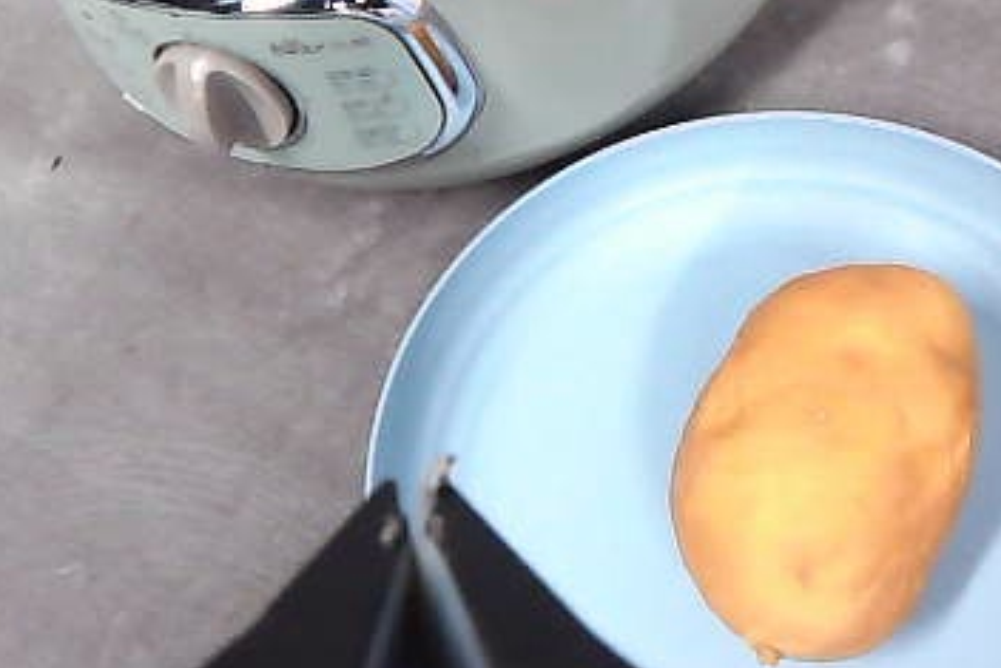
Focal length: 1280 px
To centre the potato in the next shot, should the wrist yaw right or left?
right
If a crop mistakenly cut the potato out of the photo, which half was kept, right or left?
left
